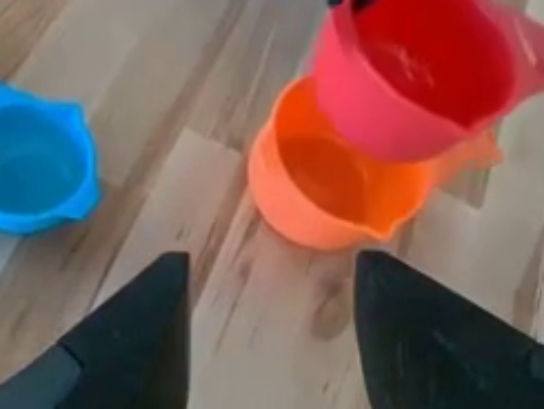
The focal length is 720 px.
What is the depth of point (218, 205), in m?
0.37
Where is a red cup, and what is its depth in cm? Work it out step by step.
Position in the image: (429, 58)
Edge pixels: (319, 99), (529, 20)
Size in pixels = √((529 − 319)² + (99 − 20)²) = 224 px
True size ≈ 9.6 cm
Distance = focal length × true size / size in pixels = 720 × 9.6 / 224 = 30.9 cm
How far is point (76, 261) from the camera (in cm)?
33.8
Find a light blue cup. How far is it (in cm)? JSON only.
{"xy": [12, 141], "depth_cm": 34.0}
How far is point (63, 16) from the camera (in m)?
0.39
